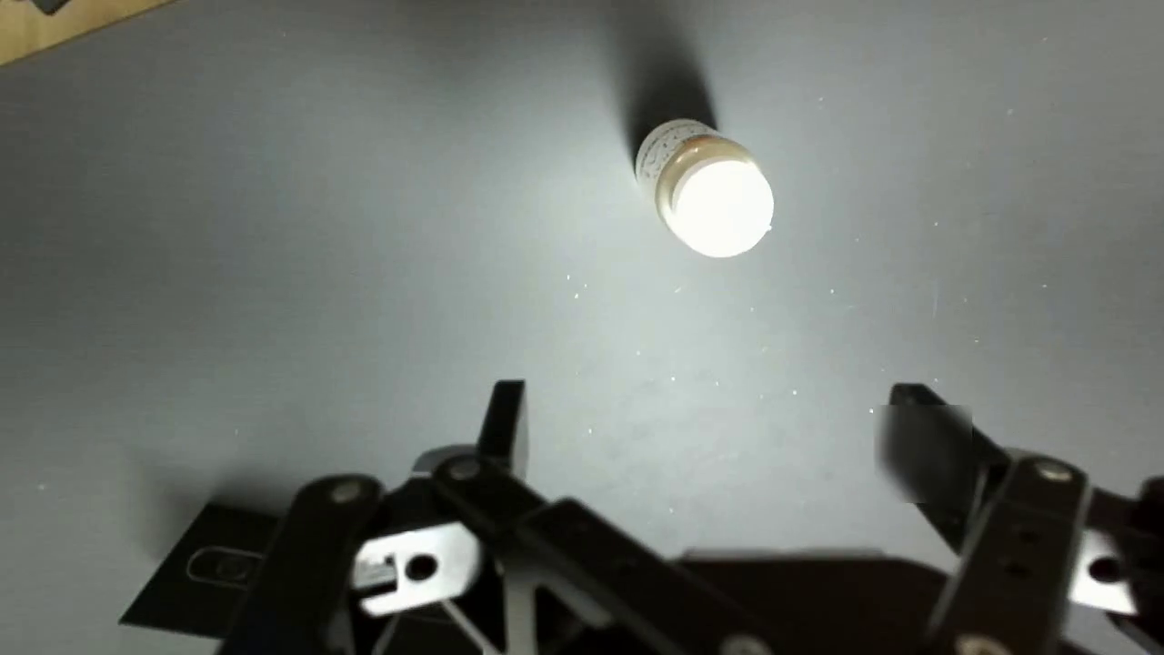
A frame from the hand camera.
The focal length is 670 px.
A gripper closing on the white lid seen at (717,216) needs an opening of about 1.6 inches.
The depth of the white lid seen at (717,216) is 11.0 inches.
